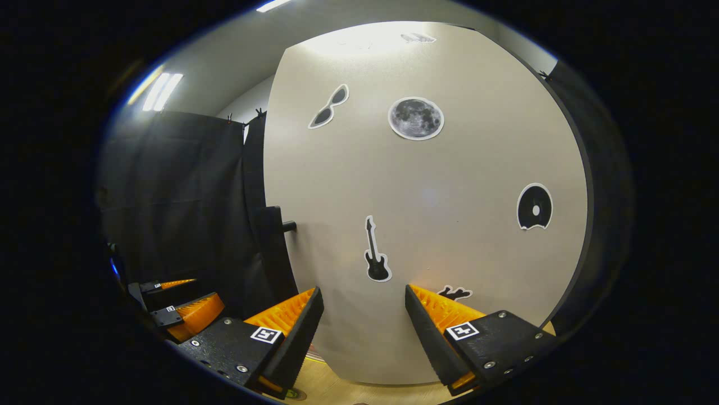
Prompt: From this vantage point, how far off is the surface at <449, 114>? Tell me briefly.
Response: Estimated at 5.1 inches.

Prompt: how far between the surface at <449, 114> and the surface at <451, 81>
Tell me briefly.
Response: Close to 2.1 inches.

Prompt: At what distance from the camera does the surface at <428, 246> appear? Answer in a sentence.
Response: Its depth is about 5.5 inches.

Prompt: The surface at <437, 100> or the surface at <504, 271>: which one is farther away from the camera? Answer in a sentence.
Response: That's the surface at <437, 100>.

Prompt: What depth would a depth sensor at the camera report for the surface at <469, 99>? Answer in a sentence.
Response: The depth is 4.7 inches.

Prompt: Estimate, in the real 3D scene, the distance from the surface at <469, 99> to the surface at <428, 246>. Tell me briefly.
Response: 6.4 inches

